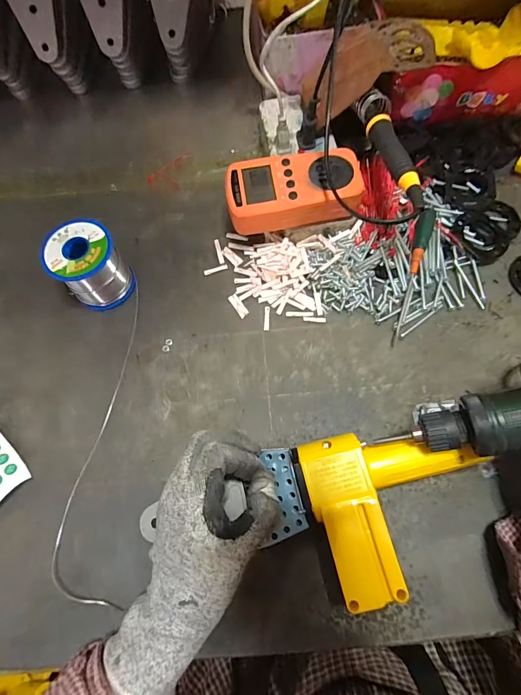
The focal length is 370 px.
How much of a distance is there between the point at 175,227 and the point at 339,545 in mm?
357

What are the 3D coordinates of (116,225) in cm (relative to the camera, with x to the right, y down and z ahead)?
(-16.6, -14.2, 42.5)

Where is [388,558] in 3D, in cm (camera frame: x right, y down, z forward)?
(8.8, 14.6, 25.3)

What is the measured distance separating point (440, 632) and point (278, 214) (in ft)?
1.20

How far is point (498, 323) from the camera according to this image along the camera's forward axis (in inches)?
14.18

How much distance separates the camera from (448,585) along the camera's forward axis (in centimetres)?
28.8

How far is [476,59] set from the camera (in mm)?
346

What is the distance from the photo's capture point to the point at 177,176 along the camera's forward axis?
449mm

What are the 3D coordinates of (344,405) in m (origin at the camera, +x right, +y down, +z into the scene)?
(0.079, 0.054, 0.343)

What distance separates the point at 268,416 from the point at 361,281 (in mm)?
167

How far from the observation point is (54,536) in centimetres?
30.9

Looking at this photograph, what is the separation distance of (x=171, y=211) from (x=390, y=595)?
0.42m

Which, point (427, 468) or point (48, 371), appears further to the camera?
point (48, 371)

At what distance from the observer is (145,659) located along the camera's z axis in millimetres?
228

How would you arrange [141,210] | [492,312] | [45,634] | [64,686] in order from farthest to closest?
[141,210], [492,312], [45,634], [64,686]

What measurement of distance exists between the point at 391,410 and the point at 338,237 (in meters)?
0.18

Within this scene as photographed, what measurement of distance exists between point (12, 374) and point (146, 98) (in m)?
0.40

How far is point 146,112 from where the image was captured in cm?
49.6

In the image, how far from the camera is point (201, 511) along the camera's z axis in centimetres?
23.5

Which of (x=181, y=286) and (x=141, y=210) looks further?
(x=141, y=210)

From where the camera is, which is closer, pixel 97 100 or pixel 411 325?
pixel 411 325

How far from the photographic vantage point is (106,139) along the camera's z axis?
19.04 inches

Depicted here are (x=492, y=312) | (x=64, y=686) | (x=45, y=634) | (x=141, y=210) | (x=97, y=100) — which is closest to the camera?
(x=64, y=686)
